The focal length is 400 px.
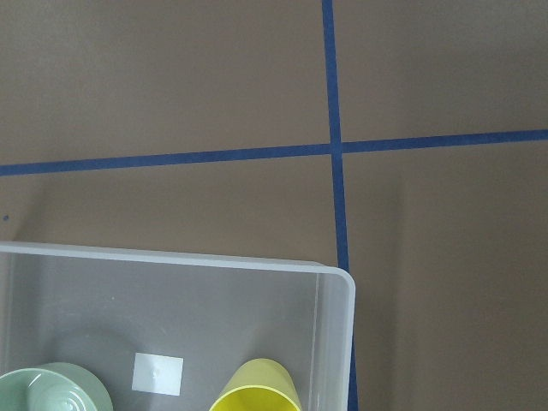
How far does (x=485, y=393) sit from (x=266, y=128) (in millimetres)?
314

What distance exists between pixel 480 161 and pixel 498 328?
15.3 centimetres

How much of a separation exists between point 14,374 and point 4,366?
50mm

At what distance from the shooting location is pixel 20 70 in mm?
377

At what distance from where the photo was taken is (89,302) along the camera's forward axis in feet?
1.22

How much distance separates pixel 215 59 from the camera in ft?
1.22

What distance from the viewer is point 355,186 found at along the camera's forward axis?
1.204 feet

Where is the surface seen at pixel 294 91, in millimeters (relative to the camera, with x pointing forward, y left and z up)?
(369, -19, 108)

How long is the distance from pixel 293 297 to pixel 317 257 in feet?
0.14

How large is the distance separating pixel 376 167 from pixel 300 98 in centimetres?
9.5

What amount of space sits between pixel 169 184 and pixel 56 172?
10.8cm

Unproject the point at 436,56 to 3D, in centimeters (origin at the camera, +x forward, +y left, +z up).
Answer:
(36.6, -14.9, 14.0)

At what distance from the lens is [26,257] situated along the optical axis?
373mm

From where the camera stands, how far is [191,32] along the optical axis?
373mm

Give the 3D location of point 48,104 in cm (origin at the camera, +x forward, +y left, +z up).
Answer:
(37.6, 21.4, 9.7)

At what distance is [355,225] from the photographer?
367 mm

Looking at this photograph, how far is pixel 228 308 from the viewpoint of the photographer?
0.37m

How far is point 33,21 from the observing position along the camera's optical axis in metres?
0.38
